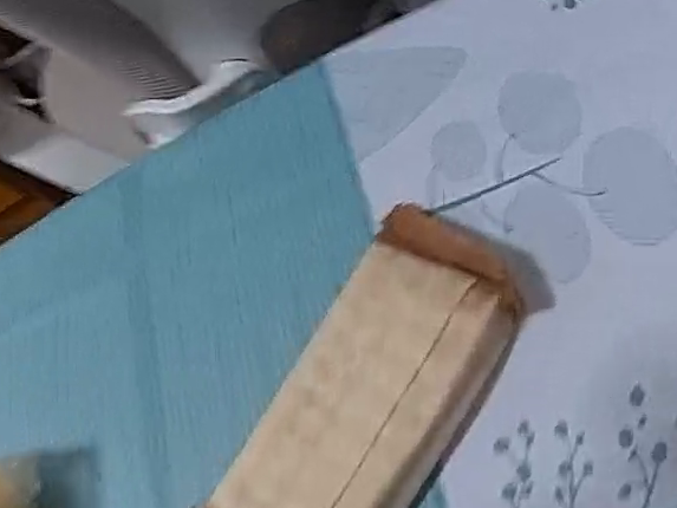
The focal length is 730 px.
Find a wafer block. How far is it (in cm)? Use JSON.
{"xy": [369, 405], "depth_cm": 22.3}
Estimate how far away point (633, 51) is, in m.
0.227
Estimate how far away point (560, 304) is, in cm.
21.7
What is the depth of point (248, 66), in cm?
39.9
